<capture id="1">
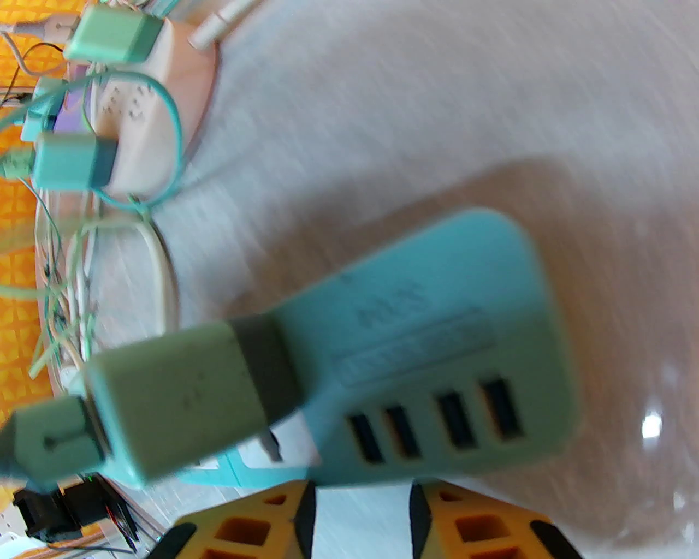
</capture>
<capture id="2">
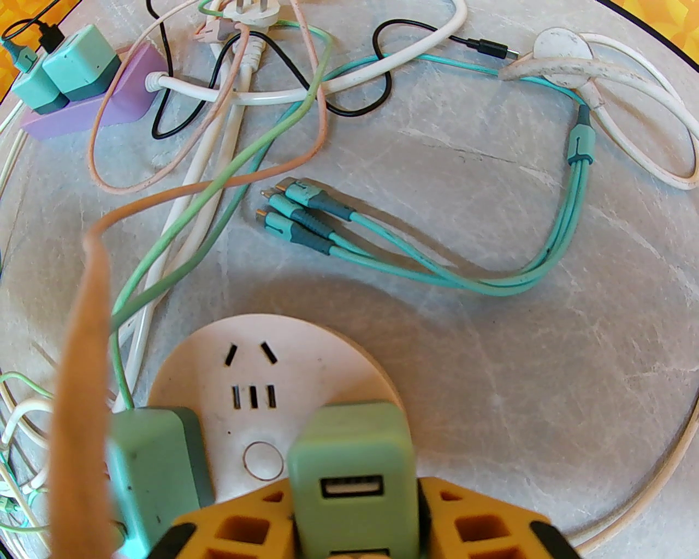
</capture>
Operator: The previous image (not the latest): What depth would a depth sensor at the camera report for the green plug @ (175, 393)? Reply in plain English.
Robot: It's about 0.06 m away.
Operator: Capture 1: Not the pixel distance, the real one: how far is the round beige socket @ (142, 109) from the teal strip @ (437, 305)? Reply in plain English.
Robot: approx 0.15 m
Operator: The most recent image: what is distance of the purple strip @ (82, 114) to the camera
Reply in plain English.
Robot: Around 0.16 m.
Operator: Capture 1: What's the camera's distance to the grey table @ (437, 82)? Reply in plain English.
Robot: Maybe 0.09 m.
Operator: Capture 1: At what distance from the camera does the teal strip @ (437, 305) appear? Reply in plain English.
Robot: Somewhere near 0.07 m.
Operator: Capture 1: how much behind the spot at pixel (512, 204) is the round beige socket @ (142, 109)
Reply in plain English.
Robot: Roughly 0.04 m.
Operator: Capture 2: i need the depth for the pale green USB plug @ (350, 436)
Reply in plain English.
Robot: It's 0.07 m away.
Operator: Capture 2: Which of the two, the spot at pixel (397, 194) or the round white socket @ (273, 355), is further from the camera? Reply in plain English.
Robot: The spot at pixel (397, 194).
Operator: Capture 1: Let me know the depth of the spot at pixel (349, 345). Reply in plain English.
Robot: The depth is 0.08 m.
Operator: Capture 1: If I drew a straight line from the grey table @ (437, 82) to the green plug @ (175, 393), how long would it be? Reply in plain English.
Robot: About 0.10 m, straight-line.
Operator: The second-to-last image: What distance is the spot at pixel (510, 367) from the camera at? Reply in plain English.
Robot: I'd estimate 0.06 m.
